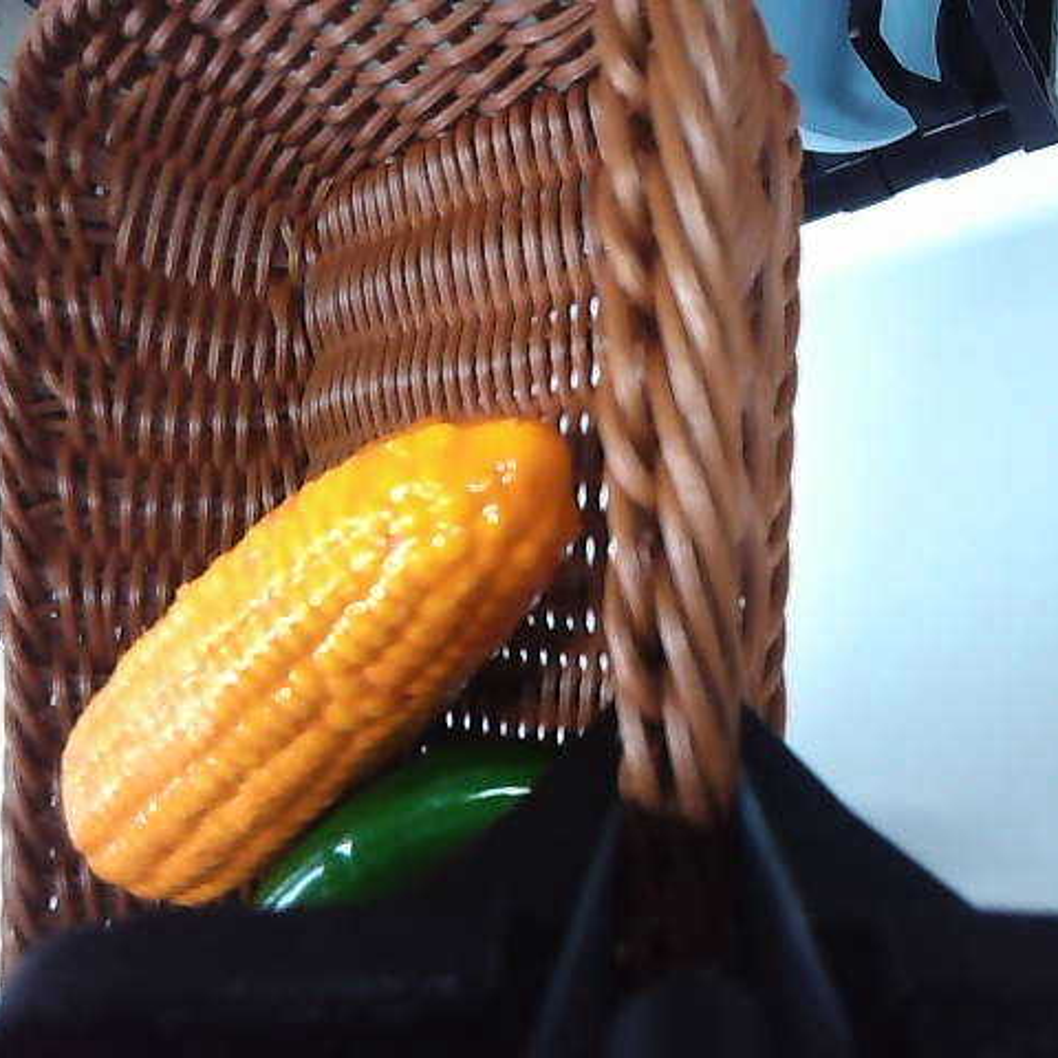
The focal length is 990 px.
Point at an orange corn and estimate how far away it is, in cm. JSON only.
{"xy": [318, 660], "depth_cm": 15.5}
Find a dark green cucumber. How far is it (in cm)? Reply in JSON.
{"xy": [404, 821], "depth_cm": 16.2}
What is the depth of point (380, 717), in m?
0.160
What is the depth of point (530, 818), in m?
0.094
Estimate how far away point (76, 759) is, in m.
0.180
